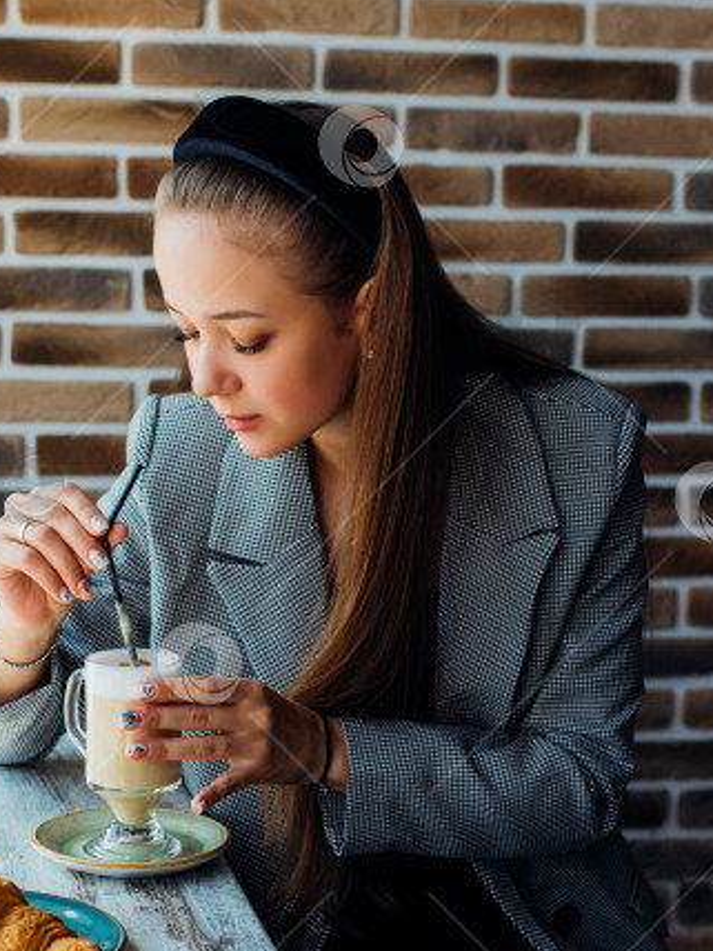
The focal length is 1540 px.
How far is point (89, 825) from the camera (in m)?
1.32
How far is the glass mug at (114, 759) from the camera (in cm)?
134.8
